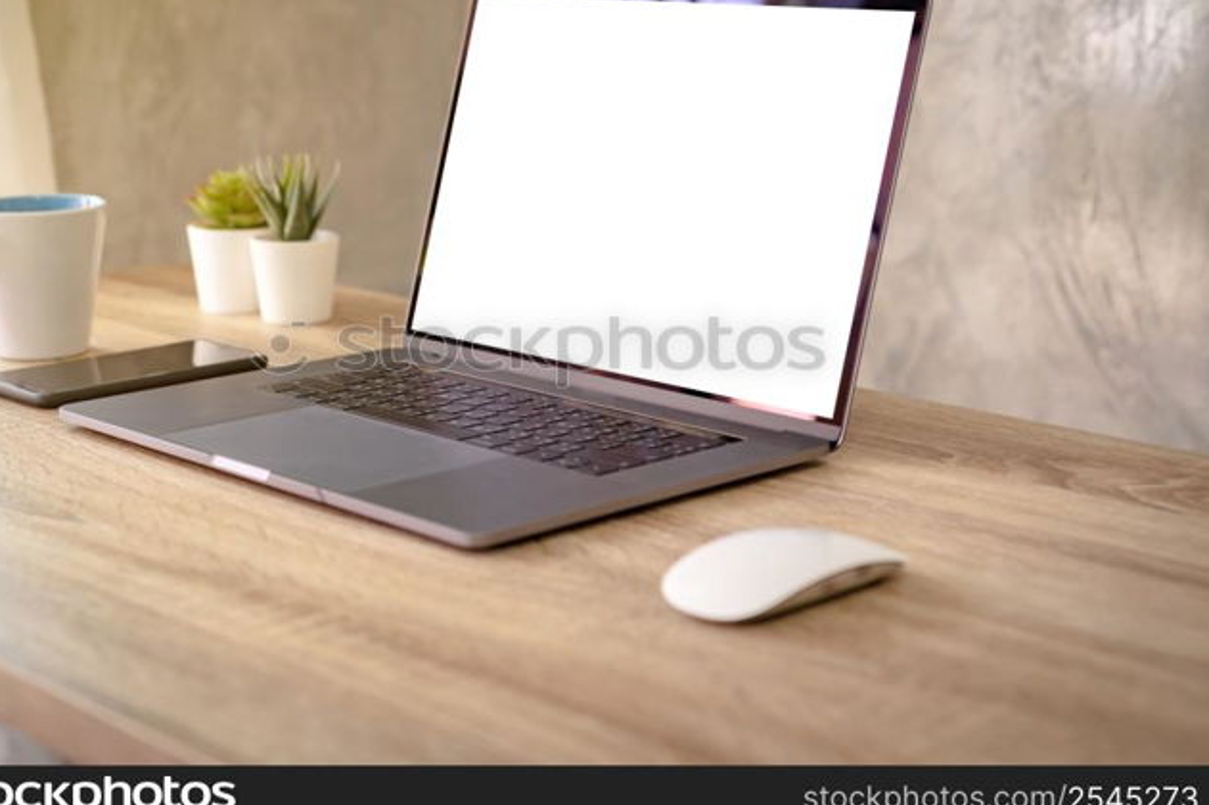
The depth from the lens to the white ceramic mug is 130 cm.
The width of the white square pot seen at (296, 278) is 5 cm.
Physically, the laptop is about 39 cm in length.
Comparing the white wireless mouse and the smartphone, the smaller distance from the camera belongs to the white wireless mouse.
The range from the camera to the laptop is 120 cm.
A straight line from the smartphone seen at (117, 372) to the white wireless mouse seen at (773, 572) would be 45 cm long.
